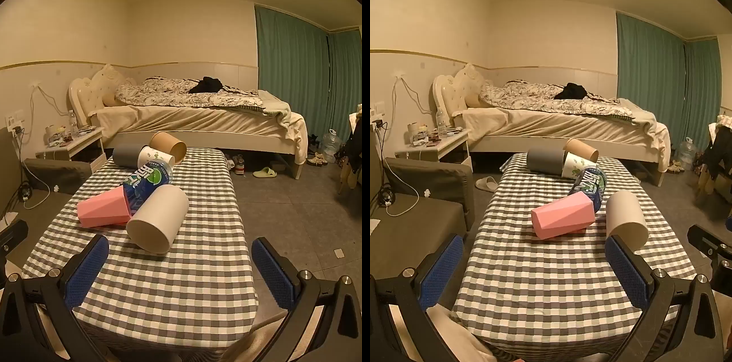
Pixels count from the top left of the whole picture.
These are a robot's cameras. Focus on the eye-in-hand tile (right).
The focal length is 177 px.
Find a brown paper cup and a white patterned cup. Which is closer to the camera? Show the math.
Brown paper cup: pixel (581, 150), depth ≈ 48.2 cm
White patterned cup: pixel (575, 165), depth ≈ 42.8 cm
Comparison: 42.8 < 48.2
Answer: white patterned cup
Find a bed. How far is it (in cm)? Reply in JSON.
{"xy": [563, 118], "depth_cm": 125.3}
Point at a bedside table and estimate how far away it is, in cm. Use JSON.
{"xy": [435, 149], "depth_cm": 85.9}
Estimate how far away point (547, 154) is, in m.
0.46
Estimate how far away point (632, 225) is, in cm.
22.1
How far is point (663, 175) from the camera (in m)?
1.37
